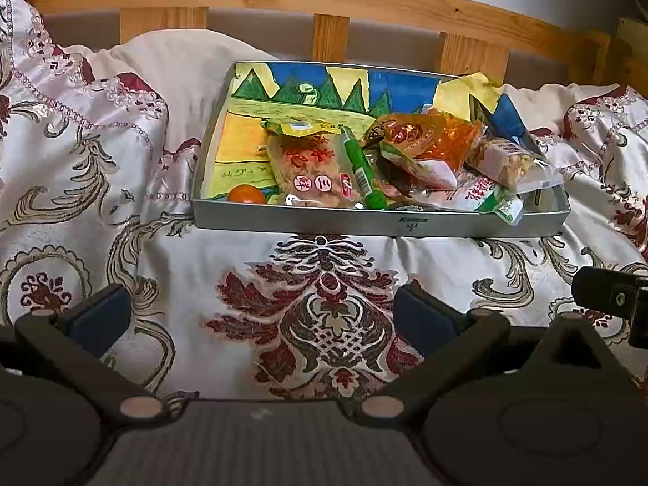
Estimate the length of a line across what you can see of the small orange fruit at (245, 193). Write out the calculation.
Physical size ≈ 2.9 cm
Edges: (229, 192), (263, 195)
Size in the image = √((263 − 229)² + (195 − 192)²) = 34 px
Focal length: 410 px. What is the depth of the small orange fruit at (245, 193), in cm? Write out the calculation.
Depth = focal length × physical size / size in the image = 410 × 2.9 / 34 = 35.0 cm
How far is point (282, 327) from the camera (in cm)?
25.2
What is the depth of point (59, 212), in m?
0.257
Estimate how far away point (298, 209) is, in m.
0.325
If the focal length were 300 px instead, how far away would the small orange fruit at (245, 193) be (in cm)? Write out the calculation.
Depth = focal length × physical size / size in the image = 300 × 2.9 / 34 = 25.6 cm
